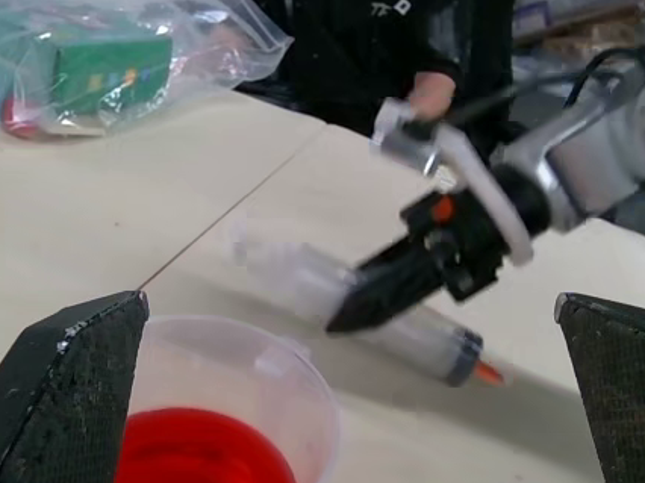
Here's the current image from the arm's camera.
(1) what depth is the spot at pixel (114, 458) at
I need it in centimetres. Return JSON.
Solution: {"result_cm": 8.2}
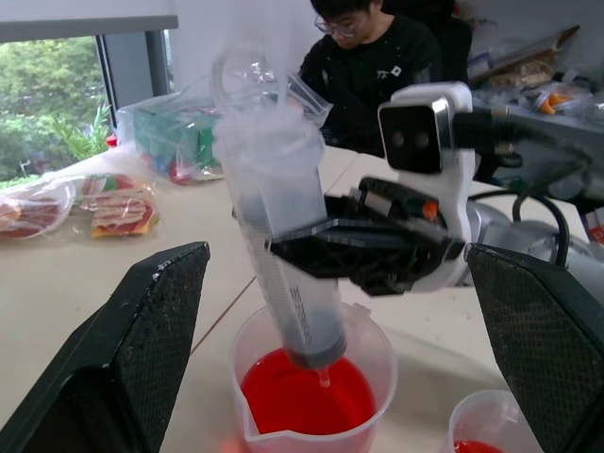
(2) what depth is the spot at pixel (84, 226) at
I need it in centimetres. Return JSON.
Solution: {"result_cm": 42.9}
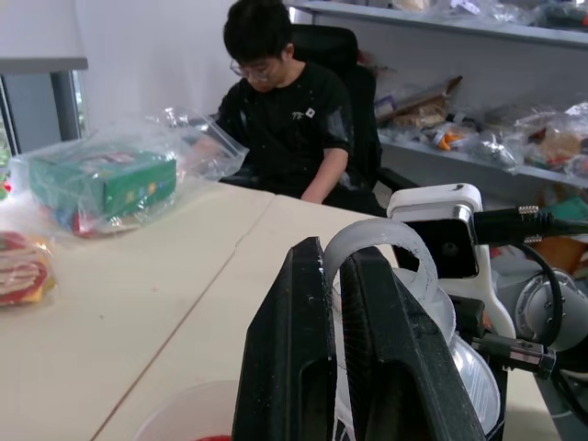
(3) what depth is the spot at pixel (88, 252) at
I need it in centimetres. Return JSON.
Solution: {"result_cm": 47.8}
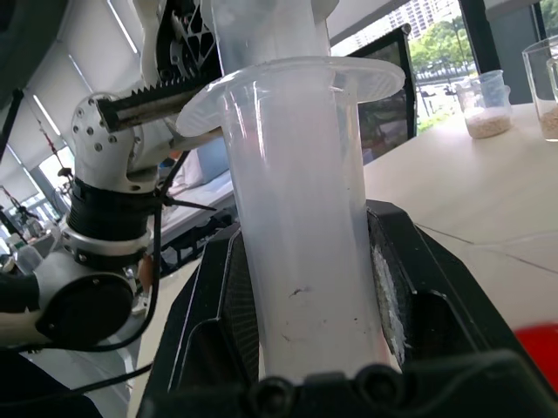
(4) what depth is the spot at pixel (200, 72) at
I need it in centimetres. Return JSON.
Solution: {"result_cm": 12.8}
